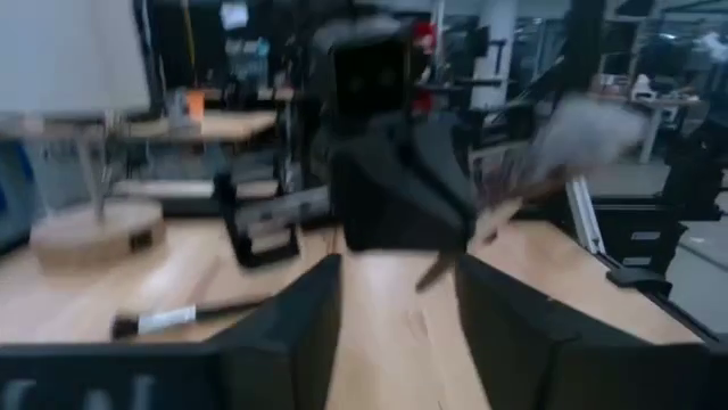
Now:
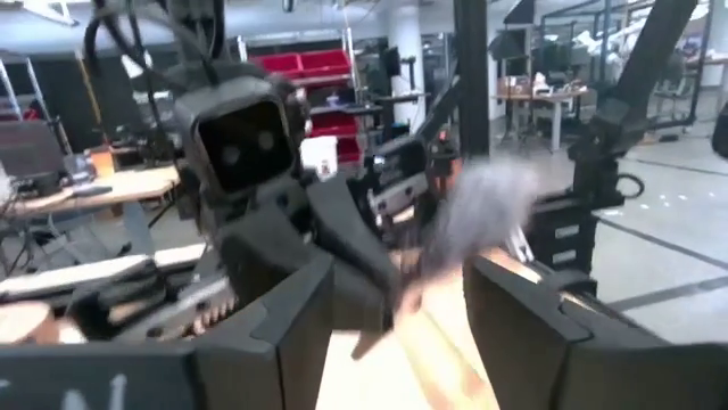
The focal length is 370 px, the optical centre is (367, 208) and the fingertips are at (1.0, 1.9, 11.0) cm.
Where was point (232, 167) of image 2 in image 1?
[354, 95]
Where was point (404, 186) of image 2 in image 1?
[505, 148]
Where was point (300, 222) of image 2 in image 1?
[404, 158]
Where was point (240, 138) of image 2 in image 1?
[366, 71]
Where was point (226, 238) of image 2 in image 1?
[338, 153]
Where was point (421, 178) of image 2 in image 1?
[523, 144]
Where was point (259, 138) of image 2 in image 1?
[382, 75]
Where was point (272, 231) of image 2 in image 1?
[378, 155]
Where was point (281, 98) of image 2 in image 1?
[409, 40]
